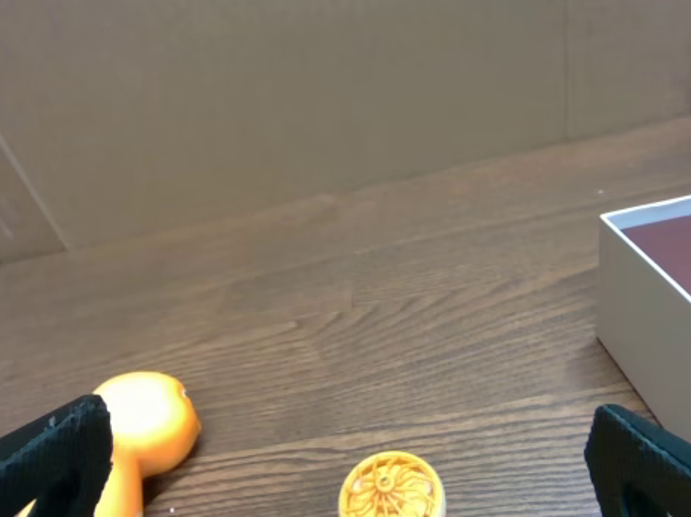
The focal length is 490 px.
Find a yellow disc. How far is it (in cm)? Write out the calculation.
Location: (393, 484)
Opposite edges: (343, 483), (441, 483)
Apparent span = 441 - 343 = 98 px
True span ~ 4.8 cm
Depth = focal length * true span / apparent span = 490 * 4.8 / 98 = 24.0 cm
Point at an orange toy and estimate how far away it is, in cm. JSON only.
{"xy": [156, 425], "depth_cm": 27.9}
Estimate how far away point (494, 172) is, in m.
0.56
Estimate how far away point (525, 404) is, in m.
0.29
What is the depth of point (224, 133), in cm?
57.4
